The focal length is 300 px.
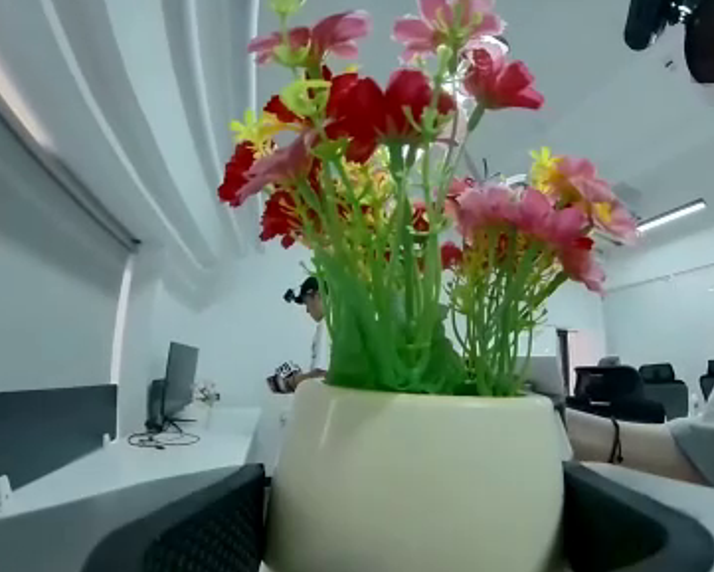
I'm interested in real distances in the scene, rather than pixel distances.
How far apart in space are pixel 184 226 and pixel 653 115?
3.715m

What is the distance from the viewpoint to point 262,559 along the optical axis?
0.216 feet

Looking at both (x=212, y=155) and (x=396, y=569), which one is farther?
(x=212, y=155)

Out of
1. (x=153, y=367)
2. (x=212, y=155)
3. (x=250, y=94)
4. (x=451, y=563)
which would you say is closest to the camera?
(x=451, y=563)

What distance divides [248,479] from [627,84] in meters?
3.019

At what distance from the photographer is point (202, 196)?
1855 millimetres

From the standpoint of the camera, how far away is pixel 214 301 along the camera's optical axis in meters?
2.437

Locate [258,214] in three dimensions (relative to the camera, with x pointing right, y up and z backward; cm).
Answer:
(-62.3, 44.8, -189.3)

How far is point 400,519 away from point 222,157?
162.9 centimetres

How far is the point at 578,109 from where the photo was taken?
191.0cm

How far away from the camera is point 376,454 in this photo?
54 millimetres

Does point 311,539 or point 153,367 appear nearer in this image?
point 311,539

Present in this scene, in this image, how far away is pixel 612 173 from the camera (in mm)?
2391

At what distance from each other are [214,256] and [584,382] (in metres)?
2.559

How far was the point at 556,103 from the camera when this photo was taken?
193.4 centimetres

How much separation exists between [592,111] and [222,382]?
378.6 cm

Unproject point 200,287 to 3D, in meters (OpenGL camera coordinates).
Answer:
(-1.290, 0.004, -2.429)

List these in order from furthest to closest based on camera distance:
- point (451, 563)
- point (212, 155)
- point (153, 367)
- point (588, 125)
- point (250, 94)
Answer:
point (588, 125), point (153, 367), point (212, 155), point (250, 94), point (451, 563)

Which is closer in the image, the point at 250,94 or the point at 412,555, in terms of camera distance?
the point at 412,555

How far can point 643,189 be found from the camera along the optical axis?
7.915 ft

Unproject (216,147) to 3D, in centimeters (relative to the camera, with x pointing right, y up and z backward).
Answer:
(-63.9, 62.1, -129.2)

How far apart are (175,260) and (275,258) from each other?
0.926 metres

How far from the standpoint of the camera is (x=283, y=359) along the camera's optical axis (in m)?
2.465
